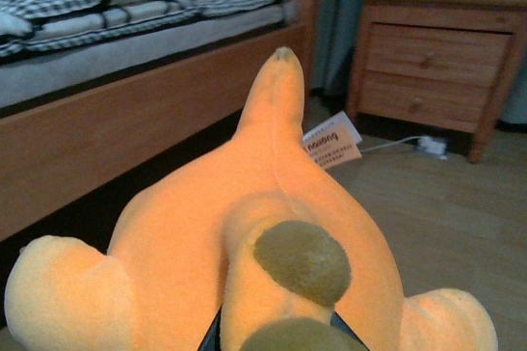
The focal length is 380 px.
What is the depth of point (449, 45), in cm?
136.0
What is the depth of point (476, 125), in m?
1.409
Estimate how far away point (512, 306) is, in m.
0.783
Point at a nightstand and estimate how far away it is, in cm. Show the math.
Pixel: (440, 48)
Edge pixels: (359, 25), (513, 80)
Size in pixels = √((513 - 359)² + (80 - 25)²) = 164 px
True size ≈ 56.3 cm
Distance from the camera = focal length · true size / size in pixels = 380 · 56.3 / 164 = 130.5 cm
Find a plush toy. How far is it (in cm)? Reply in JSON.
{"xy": [250, 234], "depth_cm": 7.8}
